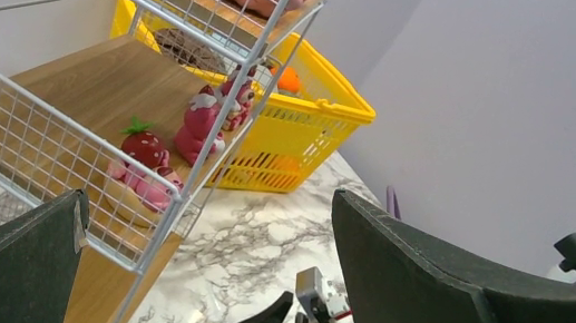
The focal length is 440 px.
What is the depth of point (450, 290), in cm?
7.1
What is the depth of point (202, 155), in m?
0.245
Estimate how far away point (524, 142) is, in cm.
87.8
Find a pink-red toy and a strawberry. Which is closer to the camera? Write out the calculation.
Pink-red toy: at (205, 107), depth ~ 37.7 cm
Strawberry: at (143, 146), depth ~ 30.7 cm
Comparison: 30.7 < 37.7
Closer to the camera: strawberry
